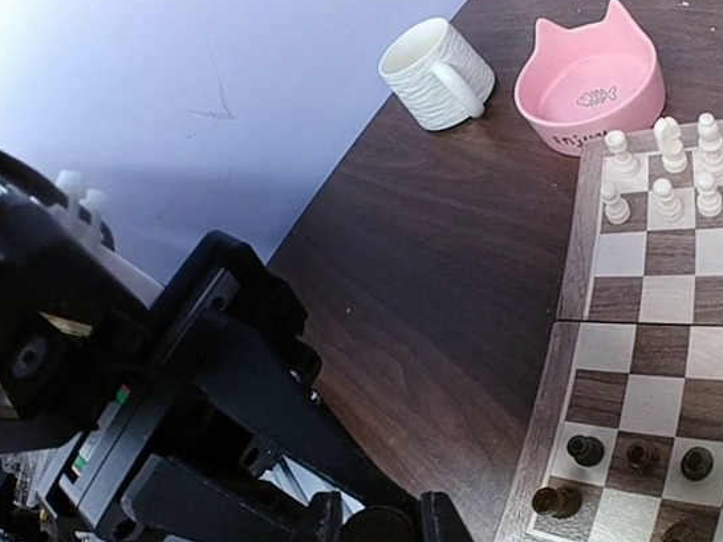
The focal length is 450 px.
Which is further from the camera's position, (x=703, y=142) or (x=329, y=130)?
(x=329, y=130)

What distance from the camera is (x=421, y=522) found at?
81mm

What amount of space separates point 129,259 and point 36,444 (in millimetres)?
557

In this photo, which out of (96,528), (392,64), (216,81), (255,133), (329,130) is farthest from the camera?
(329,130)

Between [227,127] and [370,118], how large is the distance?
0.216m

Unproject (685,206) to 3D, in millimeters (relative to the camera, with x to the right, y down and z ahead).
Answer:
(189, -39, 215)

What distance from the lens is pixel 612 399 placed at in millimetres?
199

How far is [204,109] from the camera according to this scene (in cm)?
54.1

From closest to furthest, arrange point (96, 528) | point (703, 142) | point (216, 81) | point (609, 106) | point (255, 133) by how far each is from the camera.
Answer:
point (96, 528)
point (703, 142)
point (609, 106)
point (216, 81)
point (255, 133)

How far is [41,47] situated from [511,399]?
614 mm

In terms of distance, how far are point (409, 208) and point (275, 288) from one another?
30.8 cm

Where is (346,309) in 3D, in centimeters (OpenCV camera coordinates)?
(-1.4, 3.6, 42.7)

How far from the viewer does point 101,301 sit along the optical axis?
0.066 meters

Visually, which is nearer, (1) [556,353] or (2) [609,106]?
(1) [556,353]

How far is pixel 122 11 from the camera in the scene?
1.444 feet

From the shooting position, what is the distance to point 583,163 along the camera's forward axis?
0.929 feet

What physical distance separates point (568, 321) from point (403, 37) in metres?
0.360

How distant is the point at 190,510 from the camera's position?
9.1 cm

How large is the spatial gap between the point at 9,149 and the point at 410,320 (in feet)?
1.706

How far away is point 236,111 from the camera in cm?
56.2

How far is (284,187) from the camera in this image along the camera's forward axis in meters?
0.629

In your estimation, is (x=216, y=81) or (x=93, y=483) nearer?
(x=93, y=483)

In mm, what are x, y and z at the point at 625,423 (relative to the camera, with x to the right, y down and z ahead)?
(131, 76, 188)
